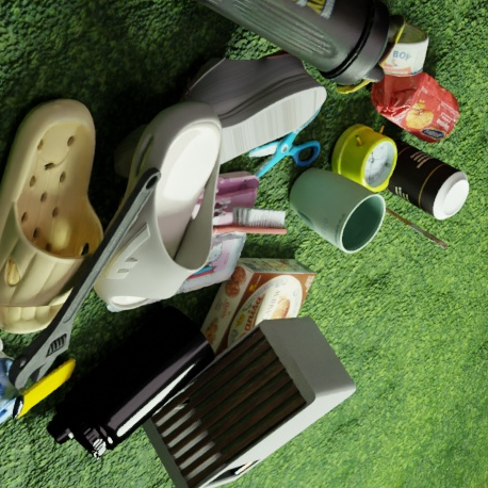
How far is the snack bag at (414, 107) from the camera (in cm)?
130.3
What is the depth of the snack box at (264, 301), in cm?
129.3
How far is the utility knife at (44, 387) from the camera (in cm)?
104.3
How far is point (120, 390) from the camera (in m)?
1.096
